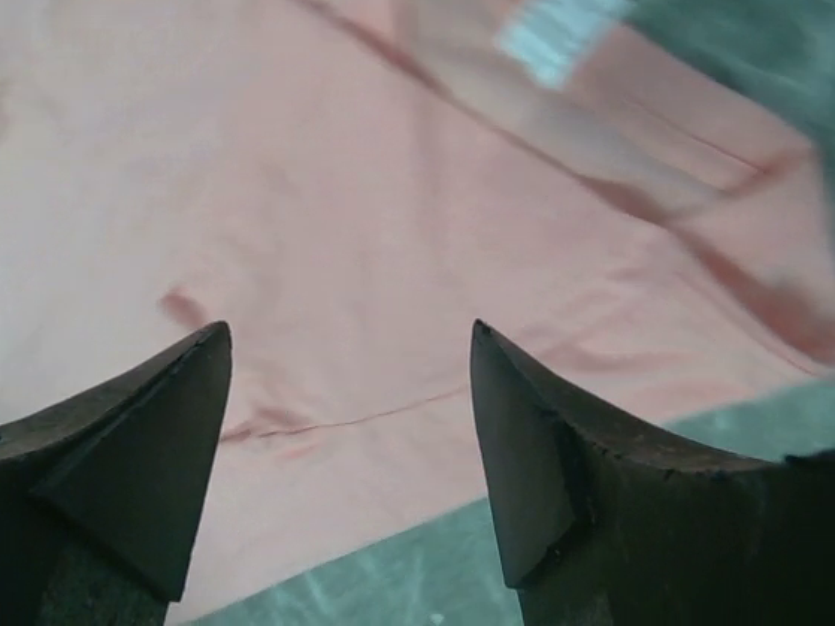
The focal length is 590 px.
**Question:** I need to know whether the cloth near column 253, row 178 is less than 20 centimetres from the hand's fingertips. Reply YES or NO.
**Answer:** YES.

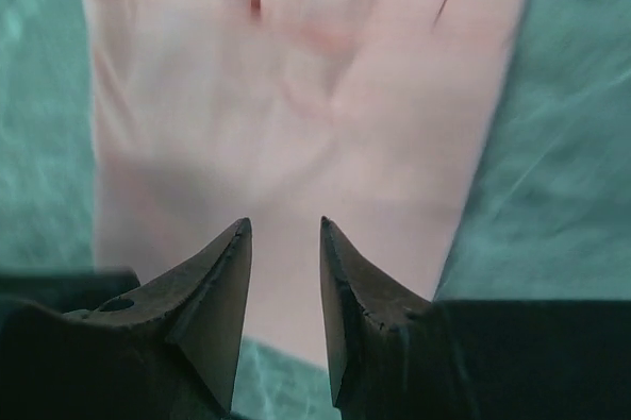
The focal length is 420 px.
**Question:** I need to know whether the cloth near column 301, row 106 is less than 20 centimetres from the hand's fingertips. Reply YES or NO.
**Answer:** YES.

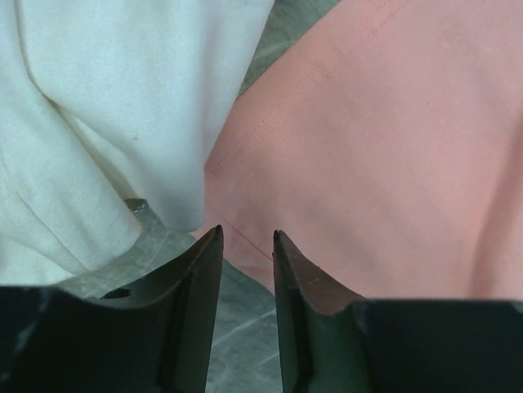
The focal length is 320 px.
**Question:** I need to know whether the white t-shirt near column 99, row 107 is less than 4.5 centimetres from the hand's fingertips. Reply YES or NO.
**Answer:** NO.

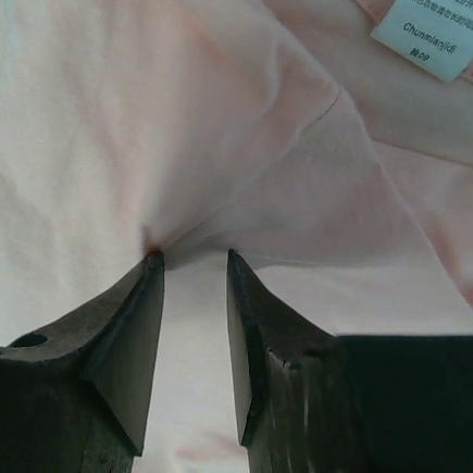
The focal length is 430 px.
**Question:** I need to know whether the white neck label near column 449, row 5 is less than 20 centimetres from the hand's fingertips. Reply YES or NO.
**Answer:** YES.

